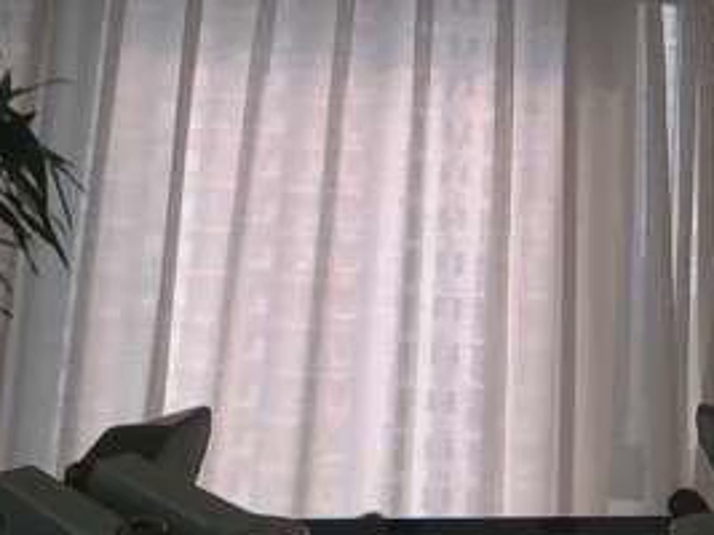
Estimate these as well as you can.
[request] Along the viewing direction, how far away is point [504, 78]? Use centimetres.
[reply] 253.9
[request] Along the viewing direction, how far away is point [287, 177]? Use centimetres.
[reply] 253.2
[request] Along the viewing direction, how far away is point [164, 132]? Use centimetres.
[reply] 255.6
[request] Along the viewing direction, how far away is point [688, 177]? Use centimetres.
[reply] 250.7
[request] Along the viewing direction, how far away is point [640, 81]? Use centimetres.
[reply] 253.6
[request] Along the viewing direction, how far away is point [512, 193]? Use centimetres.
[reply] 251.3
